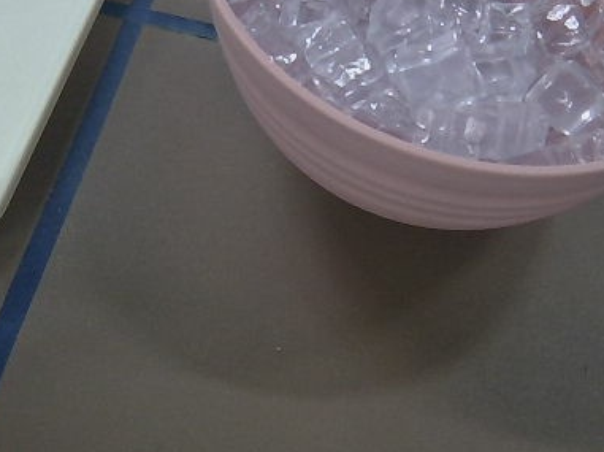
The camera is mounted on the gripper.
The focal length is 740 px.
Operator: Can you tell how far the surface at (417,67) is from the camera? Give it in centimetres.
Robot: 27.4 cm
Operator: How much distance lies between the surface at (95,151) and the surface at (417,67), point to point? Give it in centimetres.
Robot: 14.2 cm
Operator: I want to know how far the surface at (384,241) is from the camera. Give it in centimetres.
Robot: 31.6 cm
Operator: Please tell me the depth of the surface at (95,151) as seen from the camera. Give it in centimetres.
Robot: 32.2 cm
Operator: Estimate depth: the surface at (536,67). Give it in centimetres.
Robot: 30.1 cm
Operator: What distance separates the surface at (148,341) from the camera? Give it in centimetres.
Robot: 28.1 cm
